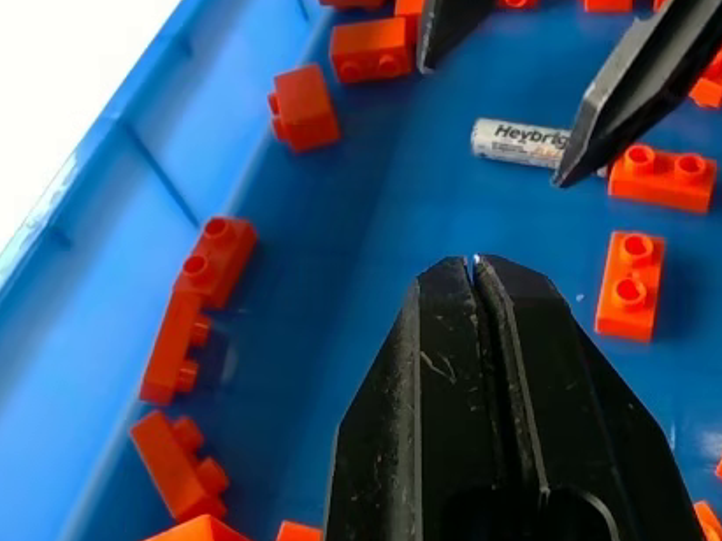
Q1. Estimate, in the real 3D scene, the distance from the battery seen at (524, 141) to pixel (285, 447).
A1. Roughly 118 mm.

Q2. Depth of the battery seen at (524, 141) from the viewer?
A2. Roughly 219 mm.

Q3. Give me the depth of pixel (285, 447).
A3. Roughly 191 mm.

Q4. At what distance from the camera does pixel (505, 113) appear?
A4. Roughly 246 mm.

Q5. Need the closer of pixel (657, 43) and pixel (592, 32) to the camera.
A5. Pixel (657, 43).

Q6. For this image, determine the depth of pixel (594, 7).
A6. Roughly 266 mm.

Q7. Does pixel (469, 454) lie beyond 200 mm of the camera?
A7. No.

